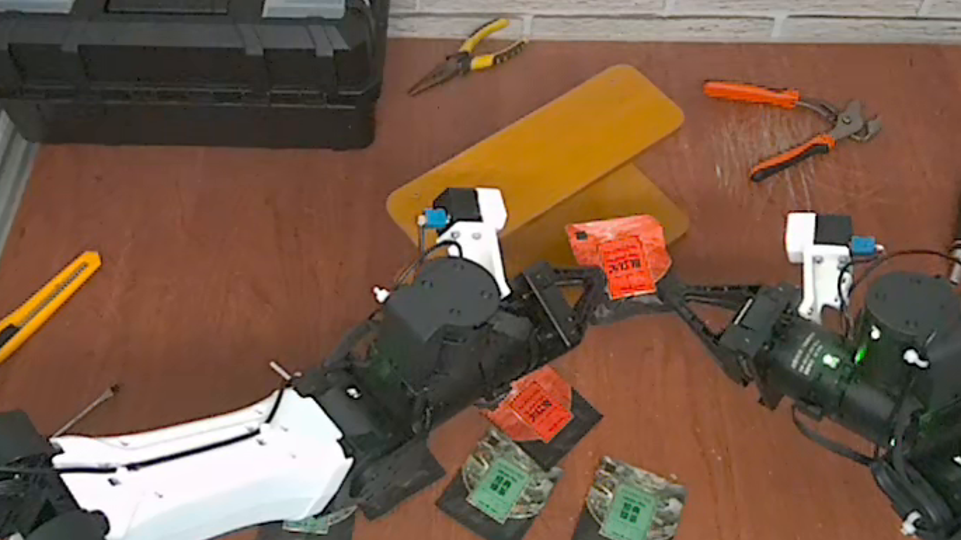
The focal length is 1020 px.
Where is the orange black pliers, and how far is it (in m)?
(849, 124), 1.145 m
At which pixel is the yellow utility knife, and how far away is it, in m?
(31, 307), 0.986 m
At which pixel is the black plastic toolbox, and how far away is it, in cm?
(270, 35), 100.3 cm
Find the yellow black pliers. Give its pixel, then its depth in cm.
(442, 72), 119.8 cm
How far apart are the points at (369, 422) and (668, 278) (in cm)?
29.1
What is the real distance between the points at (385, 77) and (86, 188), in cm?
35.2
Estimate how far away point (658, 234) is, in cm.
83.0
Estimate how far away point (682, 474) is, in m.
0.898
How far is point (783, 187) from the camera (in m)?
1.105
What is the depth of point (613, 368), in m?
0.969
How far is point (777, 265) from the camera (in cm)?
104.2
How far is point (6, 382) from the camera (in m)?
0.951
